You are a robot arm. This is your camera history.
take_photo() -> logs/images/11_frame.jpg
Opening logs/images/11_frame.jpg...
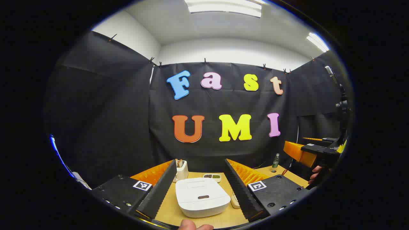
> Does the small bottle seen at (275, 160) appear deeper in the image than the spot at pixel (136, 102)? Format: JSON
{"answer": false}
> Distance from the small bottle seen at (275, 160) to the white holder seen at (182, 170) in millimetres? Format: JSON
{"answer_mm": 737}
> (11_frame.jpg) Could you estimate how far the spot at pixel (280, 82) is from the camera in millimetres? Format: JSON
{"answer_mm": 831}
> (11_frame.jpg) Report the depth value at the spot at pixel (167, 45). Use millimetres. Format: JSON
{"answer_mm": 1471}
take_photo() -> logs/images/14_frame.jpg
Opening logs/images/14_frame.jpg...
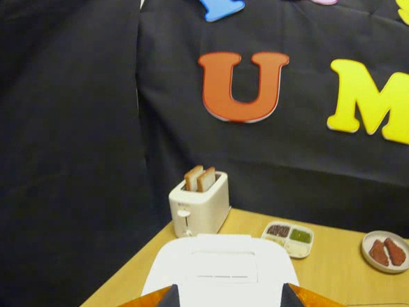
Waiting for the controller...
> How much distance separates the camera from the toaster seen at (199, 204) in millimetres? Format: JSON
{"answer_mm": 532}
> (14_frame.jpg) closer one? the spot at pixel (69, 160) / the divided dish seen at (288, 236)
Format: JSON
{"answer": "divided dish seen at (288, 236)"}
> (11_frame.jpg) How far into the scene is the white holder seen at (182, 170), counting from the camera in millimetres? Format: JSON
{"answer_mm": 595}
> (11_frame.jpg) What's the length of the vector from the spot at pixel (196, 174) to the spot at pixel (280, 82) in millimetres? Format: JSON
{"answer_mm": 1359}
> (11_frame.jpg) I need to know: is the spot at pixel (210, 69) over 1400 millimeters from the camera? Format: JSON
{"answer": false}
